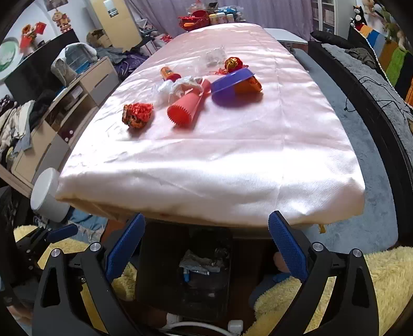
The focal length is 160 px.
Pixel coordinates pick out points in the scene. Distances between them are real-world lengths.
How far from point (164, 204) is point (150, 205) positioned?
0.065ft

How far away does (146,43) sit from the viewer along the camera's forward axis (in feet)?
5.05

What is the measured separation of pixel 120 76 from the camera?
143.7 centimetres

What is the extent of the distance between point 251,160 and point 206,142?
5.9 centimetres

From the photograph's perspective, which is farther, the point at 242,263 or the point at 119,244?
the point at 242,263

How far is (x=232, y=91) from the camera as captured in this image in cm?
22.2

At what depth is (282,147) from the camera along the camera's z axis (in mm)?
159

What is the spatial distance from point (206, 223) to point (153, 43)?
2436 mm

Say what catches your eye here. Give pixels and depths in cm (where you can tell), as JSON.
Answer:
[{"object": "orange wrapper", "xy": [248, 85], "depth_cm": 20.7}, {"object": "red-gold crumpled wrapper", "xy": [137, 114], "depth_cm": 21.9}, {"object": "red ribbed cup", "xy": [183, 109], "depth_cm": 19.3}, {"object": "dark bed", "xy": [375, 102]}, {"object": "bin", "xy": [158, 259], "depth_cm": 39.6}, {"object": "white cylinder", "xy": [48, 194]}]

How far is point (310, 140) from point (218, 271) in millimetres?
423

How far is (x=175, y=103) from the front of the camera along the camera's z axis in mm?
197

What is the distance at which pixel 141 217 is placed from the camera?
0.10 m

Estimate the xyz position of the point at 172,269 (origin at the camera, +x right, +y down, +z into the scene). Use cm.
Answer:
(-10.2, 31.0, 41.3)

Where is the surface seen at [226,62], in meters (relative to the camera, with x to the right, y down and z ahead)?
(0.039, -0.209, 0.268)

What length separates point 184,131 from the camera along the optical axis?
0.699ft

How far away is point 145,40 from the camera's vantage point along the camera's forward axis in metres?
1.56

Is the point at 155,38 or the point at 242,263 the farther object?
the point at 155,38

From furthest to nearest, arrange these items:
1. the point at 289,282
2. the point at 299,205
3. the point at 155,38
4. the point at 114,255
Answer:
the point at 155,38, the point at 289,282, the point at 299,205, the point at 114,255
